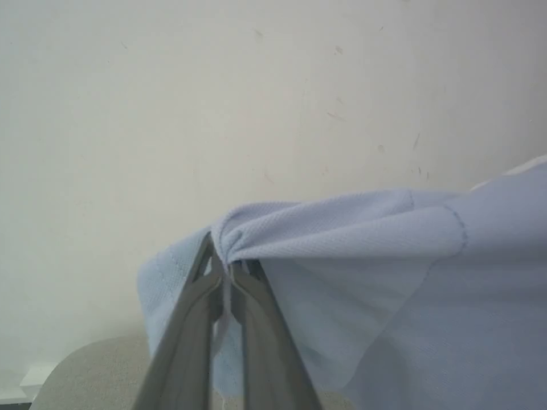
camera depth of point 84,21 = 347 millimeters
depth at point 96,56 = 368 millimeters
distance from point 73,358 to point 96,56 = 494 millimeters
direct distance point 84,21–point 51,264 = 447 millimeters
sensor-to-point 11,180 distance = 424 millimeters
